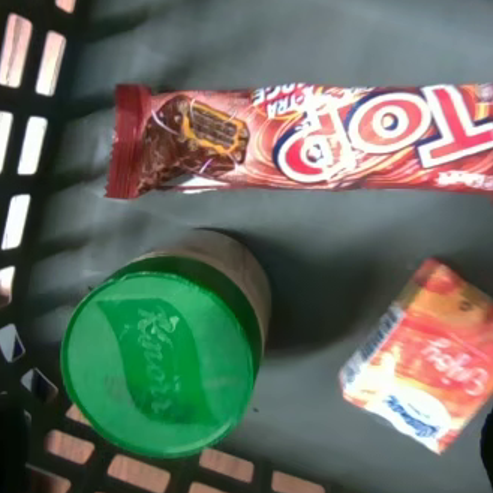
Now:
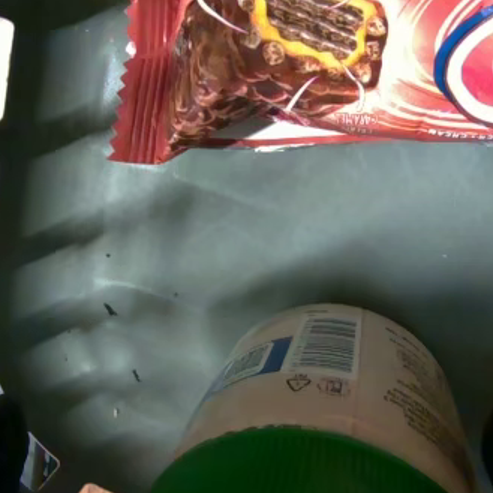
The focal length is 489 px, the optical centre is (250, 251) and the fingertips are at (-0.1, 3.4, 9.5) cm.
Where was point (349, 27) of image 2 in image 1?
[230, 133]
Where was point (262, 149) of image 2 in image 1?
[188, 191]
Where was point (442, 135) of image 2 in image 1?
[277, 186]
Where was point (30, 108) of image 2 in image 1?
[51, 166]
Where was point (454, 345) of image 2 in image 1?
[296, 292]
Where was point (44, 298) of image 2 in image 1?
[49, 283]
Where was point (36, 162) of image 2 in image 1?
[51, 197]
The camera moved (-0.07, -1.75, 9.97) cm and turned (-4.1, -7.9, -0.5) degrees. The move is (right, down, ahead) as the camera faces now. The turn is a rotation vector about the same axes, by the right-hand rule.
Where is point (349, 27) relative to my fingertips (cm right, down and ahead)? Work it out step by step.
Same point in image 1: (230, 133)
Lens distortion: small
Without the rotation = (230, 133) rotated by (4.1, 7.9, 0.5) degrees = (299, 95)
Shift in y = 95 - 27 = 68 px
Pixels from centre = 95 - 251 = -156 px
Depth = (focal length * move down - pixels from centre * move ahead) / shift = (489 * (-1.75) - (-156) * 9.97) / 68 = (-855.75 - (-1555.32)) / 68 = 699.57 / 68 = 10.3 cm
Right of the camera = (x - centre x) * depth / focal length = (349 - 250) * 10.3 / 489 = 2.1 cm
Down from the camera = (y - centre y) * depth / focal length = (27 - 251) * 10.3 / 489 = -4.7 cm
Offset = (right, down, depth) - fingertips = (2.1, -4.7, 10.3) - (-0.1, 3.4, 9.5) = (2.2, -8.1, 0.8) cm
Would the fingertips close on that exact spot? no
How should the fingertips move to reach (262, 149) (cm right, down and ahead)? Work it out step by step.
Same point in image 1: (188, 191)
Lens distortion: small
Without the rotation = (188, 191) rotated by (4.1, 7.9, 0.5) degrees = (256, 155)
Shift in x = 256 - 262 = -6 px, too small to triangulate
Estimated depth ≈ 13.0 cm
Right of the camera = (x - centre x) * depth / focal length = (262 - 250) * 13.0 / 489 = 0.3 cm
Down from the camera = (y - centre y) * depth / focal length = (149 - 251) * 13.0 / 489 = -2.7 cm
Offset = (right, down, depth) - fingertips = (0.3, -2.7, 13.0) - (-0.1, 3.4, 9.5) = (0.4, -6.1, 3.5) cm
Would the fingertips close on that exact spot? no
